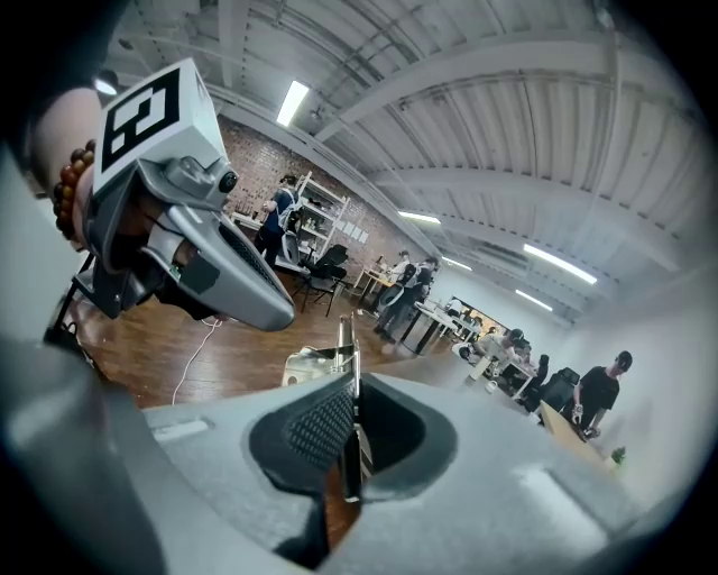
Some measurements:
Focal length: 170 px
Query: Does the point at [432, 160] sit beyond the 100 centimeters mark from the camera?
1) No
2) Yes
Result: 2
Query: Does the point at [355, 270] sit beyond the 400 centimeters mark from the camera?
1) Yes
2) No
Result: 1
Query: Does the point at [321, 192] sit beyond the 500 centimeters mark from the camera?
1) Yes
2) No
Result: 2
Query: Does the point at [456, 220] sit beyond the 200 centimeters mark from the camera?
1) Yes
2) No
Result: 1
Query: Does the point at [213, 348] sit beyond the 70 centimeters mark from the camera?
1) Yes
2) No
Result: 1
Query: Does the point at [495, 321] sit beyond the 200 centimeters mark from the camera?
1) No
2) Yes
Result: 2
